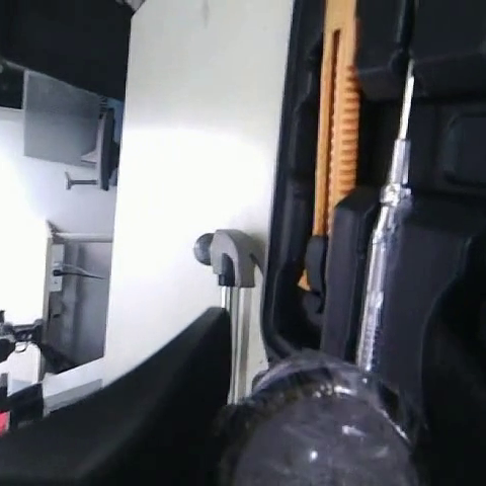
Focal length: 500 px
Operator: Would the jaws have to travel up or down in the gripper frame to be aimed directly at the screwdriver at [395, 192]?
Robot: It's up.
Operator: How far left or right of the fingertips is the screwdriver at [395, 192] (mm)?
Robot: About 24 mm right.
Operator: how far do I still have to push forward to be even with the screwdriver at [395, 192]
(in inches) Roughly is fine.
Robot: 2 in.
